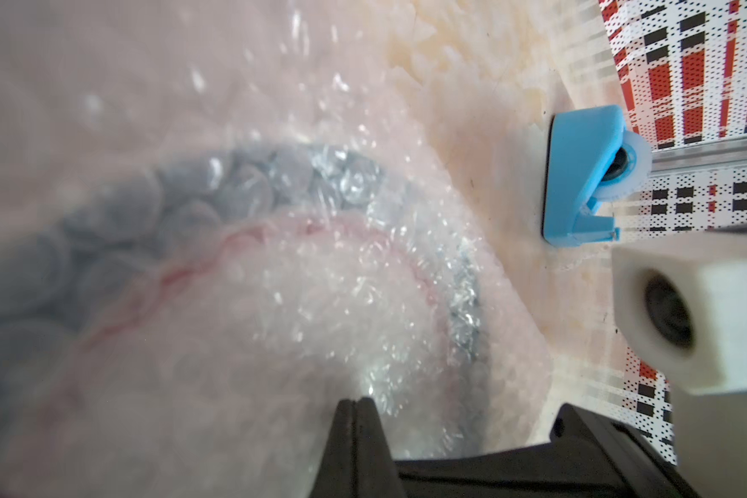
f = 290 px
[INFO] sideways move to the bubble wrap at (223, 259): Left: 34 millimeters
